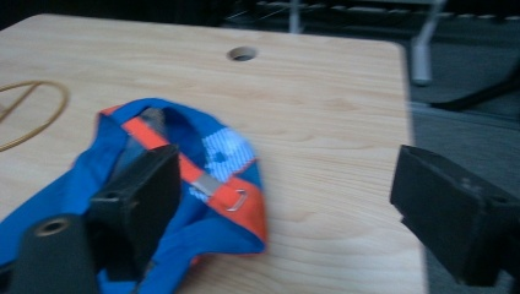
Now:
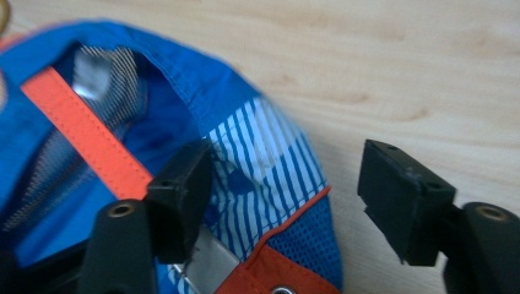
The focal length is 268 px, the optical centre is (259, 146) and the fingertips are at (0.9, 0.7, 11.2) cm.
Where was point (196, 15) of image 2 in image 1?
[190, 94]
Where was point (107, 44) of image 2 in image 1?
[160, 107]
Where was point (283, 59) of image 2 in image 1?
[241, 115]
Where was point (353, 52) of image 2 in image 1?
[278, 110]
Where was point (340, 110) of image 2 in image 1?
[270, 138]
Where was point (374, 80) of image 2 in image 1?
[288, 123]
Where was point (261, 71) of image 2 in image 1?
[230, 122]
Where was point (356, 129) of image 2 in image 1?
[278, 146]
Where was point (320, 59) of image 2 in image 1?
[260, 114]
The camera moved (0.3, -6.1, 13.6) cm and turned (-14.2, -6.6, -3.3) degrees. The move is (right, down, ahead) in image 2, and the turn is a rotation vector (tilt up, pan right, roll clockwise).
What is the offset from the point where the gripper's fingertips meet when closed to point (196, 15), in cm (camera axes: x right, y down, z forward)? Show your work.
In image 1: (190, 94)
Lens distortion: small
Without the rotation = (190, 94) rotated by (14.2, 6.6, 3.3) degrees = (223, 19)
Disparity in x = 223 - 196 = 27 px
Pixels from centre = 223 - 259 = -36 px
Depth = (focal length × move right - pixels from centre × move ahead) / disparity = (268 × 0.3 - (-36) × 13.6) / 27 = (80.4 - (-489.6)) / 27 = 570 / 27 = 21.1 cm
Right of the camera ≈ -5.0 cm
Down from the camera ≈ -10.5 cm
From the fingertips = (right, down, depth) - fingertips = (-5.0, -10.5, 21.1) - (0.9, 0.7, 11.2) = (-5.9, -11.2, 9.9) cm
Between the fingers? no
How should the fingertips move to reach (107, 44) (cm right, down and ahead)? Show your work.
In image 1: (160, 107)
Lens distortion: small
Without the rotation = (160, 107) rotated by (14.2, 6.6, 3.3) degrees = (193, 33)
Disparity in x = 193 - 107 = 86 px
Pixels from centre = 193 - 259 = -66 px
Depth = (focal length × move right - pixels from centre × move ahead) / disparity = (268 × 0.3 - (-66) × 13.6) / 86 = (80.4 - (-897.6)) / 86 = 978 / 86 = 11.4 cm
Right of the camera = (x - centre x) × depth / focal length = (107 - 259) × 11.4 / 268 = -6.5 cm
Down from the camera = (y - centre y) × depth / focal length = (44 - 146) × 11.4 / 268 = -4.3 cm
From the fingertips = (right, down, depth) - fingertips = (-6.5, -4.3, 11.4) - (0.9, 0.7, 11.2) = (-7.4, -5.0, 0.2) cm
Between the fingers? no
